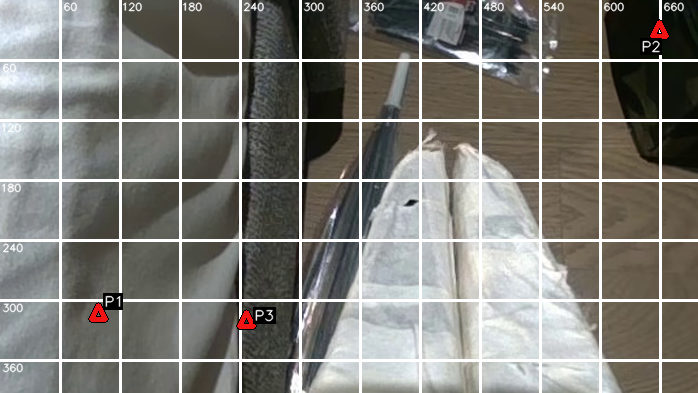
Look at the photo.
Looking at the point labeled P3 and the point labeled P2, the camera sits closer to the point labeled P3.
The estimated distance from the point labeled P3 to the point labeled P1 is 19.7 centimetres.
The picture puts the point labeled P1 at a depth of 23.5 centimetres.
